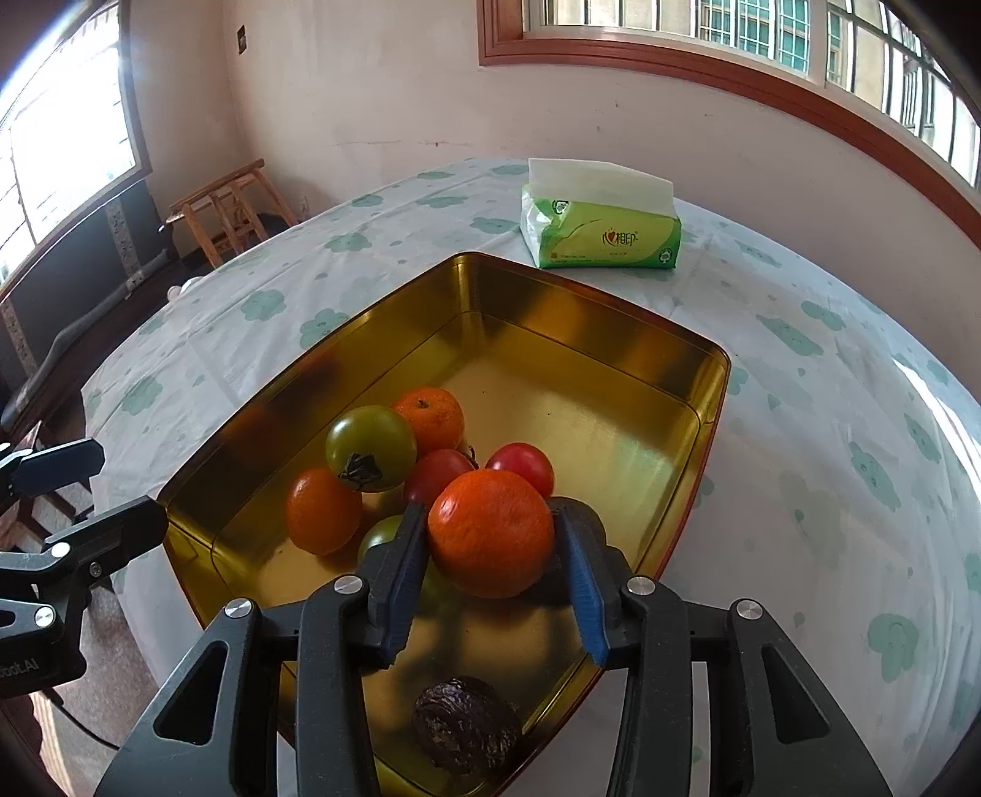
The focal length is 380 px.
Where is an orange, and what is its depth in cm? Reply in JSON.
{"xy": [490, 540], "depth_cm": 9.8}
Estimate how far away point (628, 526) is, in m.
0.16
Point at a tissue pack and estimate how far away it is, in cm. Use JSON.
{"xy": [604, 230], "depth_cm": 27.2}
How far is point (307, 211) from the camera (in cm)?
168.5
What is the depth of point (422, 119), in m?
0.88
